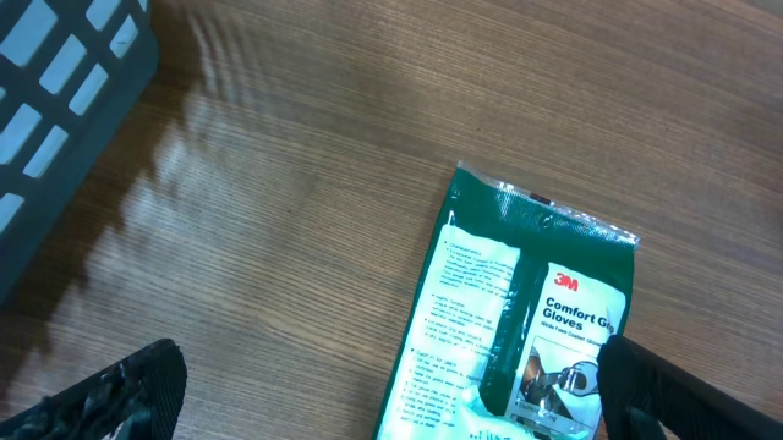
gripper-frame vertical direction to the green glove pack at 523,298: down
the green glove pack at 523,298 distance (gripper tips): 165 millimetres
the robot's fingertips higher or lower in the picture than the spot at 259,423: higher
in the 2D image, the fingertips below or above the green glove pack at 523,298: below
